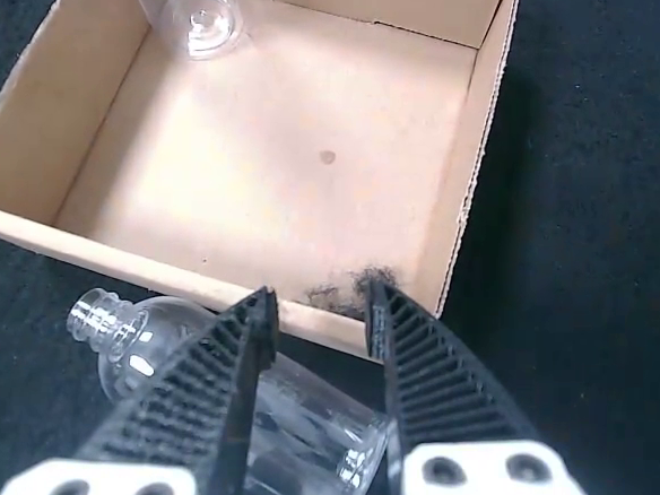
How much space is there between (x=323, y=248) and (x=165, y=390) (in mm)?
117

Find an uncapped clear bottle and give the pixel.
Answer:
(156, 333)

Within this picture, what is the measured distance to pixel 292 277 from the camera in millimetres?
204

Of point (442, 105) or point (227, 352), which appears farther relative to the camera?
point (442, 105)

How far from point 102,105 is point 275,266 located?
0.10 meters

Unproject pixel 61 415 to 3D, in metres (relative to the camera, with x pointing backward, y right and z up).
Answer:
(-0.193, -0.100, -0.063)

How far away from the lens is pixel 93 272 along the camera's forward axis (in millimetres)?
208

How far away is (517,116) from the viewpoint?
223 mm

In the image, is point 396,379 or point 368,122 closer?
point 396,379

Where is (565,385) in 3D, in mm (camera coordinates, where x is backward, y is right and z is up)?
(-192, 87, -51)

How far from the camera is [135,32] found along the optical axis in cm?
22.8

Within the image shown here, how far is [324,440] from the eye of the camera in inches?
6.38

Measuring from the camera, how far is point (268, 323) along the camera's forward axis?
12.3 centimetres

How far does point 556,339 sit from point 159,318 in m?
0.14

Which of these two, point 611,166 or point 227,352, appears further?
point 611,166

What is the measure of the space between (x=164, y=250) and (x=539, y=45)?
189 millimetres

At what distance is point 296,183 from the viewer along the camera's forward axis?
21.6 cm

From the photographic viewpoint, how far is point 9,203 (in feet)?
0.62
